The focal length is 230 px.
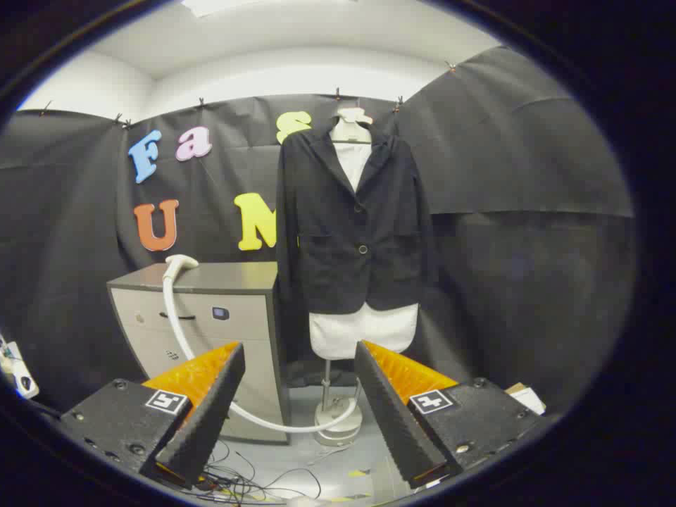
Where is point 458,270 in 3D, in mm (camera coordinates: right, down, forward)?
(493, 73, 829)

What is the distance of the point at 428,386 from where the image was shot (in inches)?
3.42

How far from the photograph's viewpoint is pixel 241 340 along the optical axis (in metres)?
0.50

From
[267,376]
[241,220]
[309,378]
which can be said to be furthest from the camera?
[309,378]

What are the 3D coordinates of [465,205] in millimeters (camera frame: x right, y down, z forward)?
(492, -207, 742)

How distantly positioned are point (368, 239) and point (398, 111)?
1048 mm

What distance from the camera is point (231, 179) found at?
0.95 metres

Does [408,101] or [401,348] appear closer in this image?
[401,348]

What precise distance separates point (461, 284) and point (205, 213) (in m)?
1.21

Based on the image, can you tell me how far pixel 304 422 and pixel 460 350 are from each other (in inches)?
35.46

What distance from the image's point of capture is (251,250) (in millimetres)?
1027

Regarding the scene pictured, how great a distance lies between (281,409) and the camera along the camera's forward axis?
0.59 meters

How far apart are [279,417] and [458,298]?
0.88 metres

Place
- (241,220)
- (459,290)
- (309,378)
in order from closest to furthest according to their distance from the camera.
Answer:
(459,290), (241,220), (309,378)

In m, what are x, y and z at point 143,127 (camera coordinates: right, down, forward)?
(-1.089, -0.889, 0.723)

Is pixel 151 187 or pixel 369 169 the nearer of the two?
pixel 369 169

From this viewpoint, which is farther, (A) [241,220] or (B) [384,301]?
(A) [241,220]

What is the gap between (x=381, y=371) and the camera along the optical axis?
108mm

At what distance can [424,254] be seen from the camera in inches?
25.34

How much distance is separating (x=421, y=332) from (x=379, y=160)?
0.96 metres

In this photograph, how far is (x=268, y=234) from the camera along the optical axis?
1018mm

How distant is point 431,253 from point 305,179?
0.44 m

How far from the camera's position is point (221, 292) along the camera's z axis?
0.47 meters
